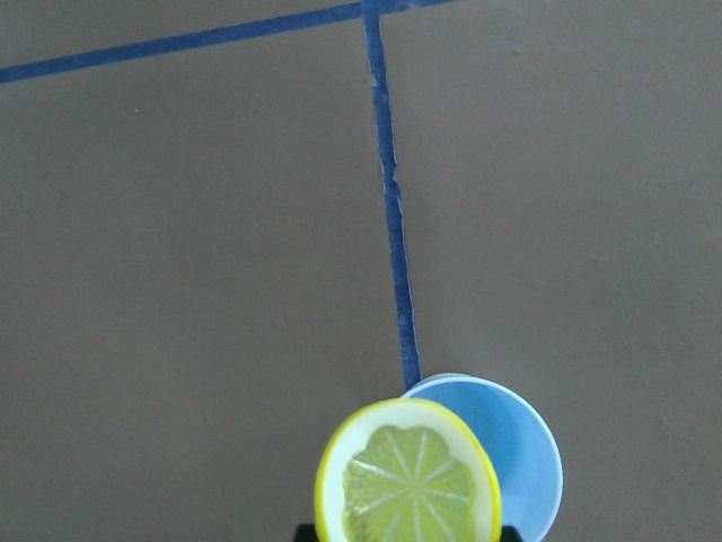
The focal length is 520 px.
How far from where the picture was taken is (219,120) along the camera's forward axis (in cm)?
31.5

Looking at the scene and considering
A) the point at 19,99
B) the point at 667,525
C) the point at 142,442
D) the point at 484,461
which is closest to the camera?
the point at 484,461

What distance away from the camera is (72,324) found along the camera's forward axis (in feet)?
1.05

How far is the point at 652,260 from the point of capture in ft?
0.93

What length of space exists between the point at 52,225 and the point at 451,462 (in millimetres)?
297

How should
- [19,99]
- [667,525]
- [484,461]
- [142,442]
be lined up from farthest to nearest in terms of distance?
[19,99] → [142,442] → [667,525] → [484,461]

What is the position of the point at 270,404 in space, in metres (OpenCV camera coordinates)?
(-0.053, 0.078, 0.302)

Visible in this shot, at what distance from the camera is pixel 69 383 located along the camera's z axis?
1.040 feet

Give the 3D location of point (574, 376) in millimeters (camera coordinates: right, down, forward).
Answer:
(115, 58, 283)

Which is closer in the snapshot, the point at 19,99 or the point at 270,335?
the point at 270,335

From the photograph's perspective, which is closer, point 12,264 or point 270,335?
point 270,335

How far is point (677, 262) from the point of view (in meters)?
0.28

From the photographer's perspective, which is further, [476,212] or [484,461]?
[476,212]

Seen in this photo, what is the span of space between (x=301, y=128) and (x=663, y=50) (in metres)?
0.21

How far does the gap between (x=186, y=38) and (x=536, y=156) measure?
0.22m

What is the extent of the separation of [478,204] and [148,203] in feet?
0.65

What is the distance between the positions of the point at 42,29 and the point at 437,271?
29.5 centimetres

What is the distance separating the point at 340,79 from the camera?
307mm

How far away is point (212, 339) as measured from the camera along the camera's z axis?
0.31 metres

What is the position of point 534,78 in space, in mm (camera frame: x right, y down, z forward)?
(97, -108, 294)

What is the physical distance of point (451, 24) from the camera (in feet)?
0.99

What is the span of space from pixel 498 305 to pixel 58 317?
264 millimetres

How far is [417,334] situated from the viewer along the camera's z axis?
11.58 inches
